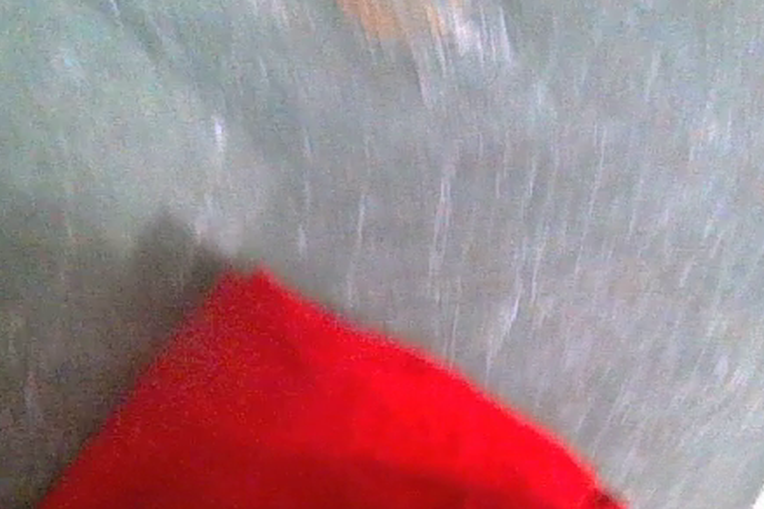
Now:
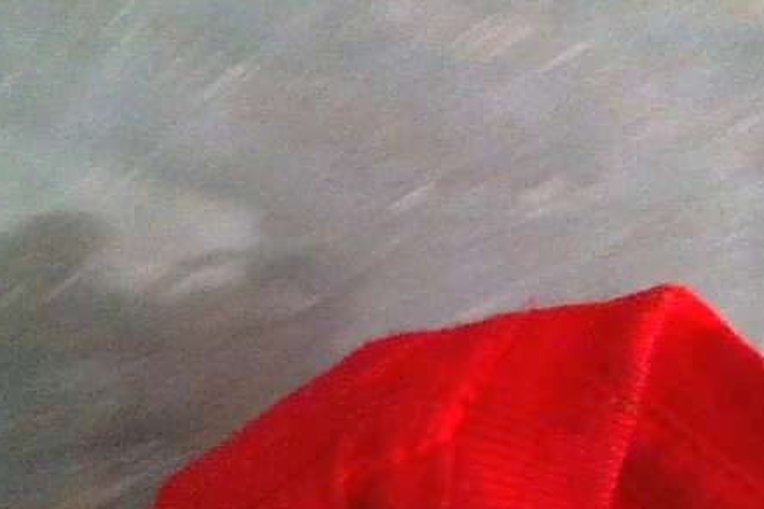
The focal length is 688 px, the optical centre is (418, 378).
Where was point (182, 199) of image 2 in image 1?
out of view
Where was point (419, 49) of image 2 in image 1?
out of view
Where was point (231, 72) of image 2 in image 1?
out of view
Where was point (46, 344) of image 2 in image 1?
out of view
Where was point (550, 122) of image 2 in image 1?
out of view
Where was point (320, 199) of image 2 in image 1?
out of view
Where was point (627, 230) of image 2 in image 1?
out of view
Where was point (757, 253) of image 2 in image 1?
out of view
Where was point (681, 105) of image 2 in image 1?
out of view
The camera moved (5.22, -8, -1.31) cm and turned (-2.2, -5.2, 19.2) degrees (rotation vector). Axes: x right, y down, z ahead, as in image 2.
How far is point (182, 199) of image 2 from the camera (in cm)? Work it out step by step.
Same point in image 1: out of view, so can't triangulate
Estimated depth ≈ 11.9 cm
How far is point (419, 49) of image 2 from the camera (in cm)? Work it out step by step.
Same point in image 1: out of view, so can't triangulate
Estimated depth ≈ 15.3 cm
